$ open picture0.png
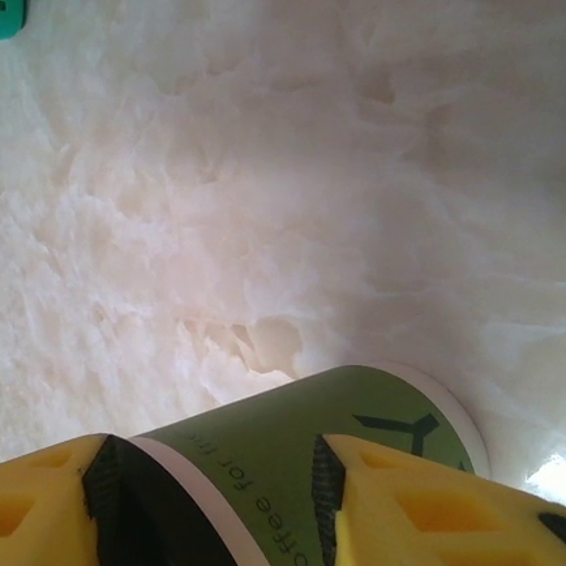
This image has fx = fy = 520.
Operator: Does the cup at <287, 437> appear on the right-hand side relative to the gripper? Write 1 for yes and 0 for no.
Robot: 1
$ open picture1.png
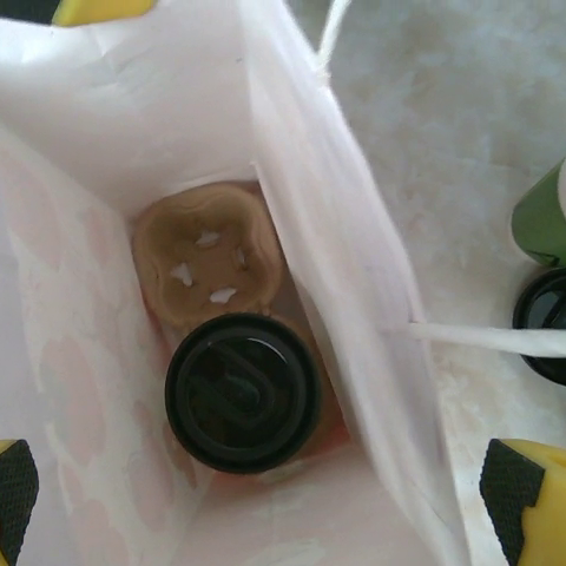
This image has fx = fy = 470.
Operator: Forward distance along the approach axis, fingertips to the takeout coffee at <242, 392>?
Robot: Close to 5 inches.
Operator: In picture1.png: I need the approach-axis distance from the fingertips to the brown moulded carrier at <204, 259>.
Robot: Around 10 inches to go.
